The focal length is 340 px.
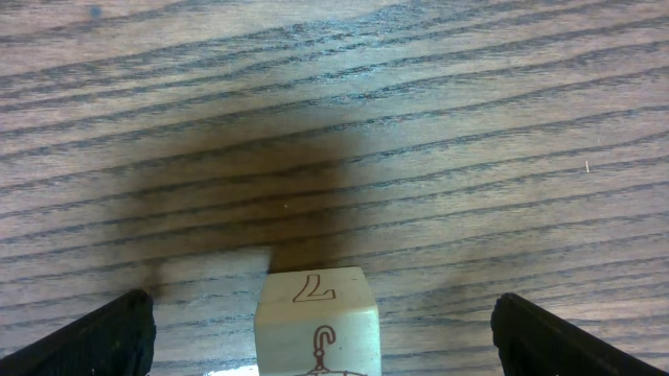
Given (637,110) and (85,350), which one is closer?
(85,350)

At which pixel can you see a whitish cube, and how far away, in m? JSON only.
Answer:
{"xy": [317, 313], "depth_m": 0.081}

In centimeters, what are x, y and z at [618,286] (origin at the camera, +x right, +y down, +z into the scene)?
(10.2, 3.6, 11.9)

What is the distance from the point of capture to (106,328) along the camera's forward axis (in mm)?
76

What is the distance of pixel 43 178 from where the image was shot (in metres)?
0.099

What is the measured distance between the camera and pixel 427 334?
0.116m

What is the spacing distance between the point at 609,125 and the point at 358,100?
3.34 inches

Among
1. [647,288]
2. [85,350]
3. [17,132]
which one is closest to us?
[85,350]

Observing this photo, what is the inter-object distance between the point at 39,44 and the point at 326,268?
0.106 metres

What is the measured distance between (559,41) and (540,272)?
7.6 cm

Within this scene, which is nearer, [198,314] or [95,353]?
[95,353]

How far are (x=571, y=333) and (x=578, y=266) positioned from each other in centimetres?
6.0

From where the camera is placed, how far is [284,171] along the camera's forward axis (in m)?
0.105

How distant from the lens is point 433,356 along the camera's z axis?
11.7cm

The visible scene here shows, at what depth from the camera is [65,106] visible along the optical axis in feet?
0.319

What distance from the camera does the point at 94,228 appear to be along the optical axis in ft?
0.336

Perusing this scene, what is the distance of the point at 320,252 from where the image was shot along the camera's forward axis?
0.358ft

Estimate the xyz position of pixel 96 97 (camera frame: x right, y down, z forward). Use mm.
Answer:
(-68, -26, 98)
